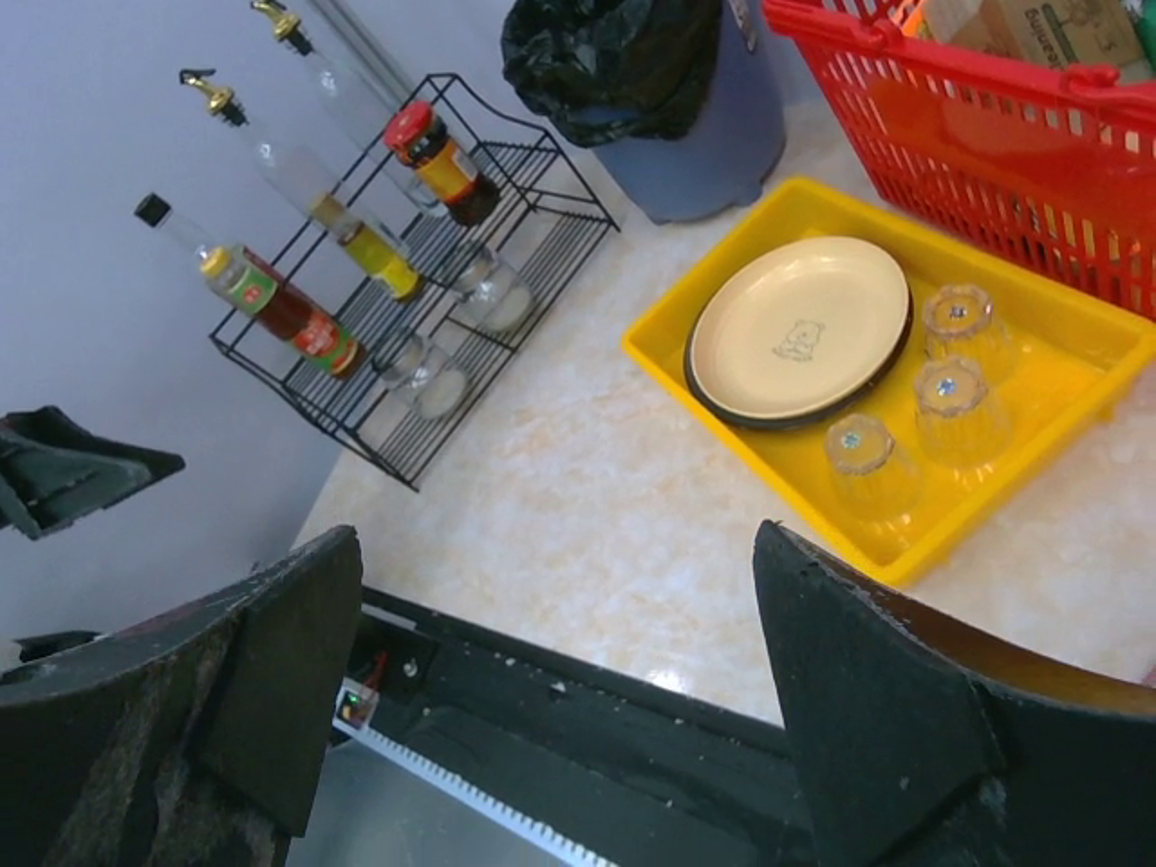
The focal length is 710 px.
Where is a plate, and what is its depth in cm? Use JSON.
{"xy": [808, 326], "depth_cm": 65.5}
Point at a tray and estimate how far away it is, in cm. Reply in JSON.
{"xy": [1086, 347], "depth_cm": 50.8}
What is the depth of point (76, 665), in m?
0.078
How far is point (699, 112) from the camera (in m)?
0.699
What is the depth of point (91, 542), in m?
0.831
